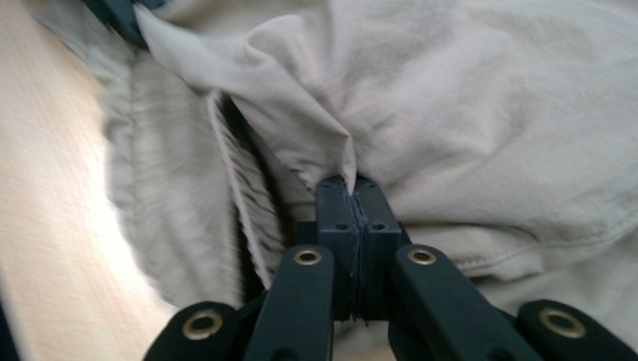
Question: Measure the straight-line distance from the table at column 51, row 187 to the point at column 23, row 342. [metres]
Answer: 0.060 metres

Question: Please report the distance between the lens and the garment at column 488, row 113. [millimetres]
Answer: 131 millimetres

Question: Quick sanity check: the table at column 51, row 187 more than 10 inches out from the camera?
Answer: no

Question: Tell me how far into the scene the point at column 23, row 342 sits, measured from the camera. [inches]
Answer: 4.5 inches

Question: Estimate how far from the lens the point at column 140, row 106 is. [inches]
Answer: 6.1 inches

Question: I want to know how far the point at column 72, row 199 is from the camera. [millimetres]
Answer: 137 millimetres

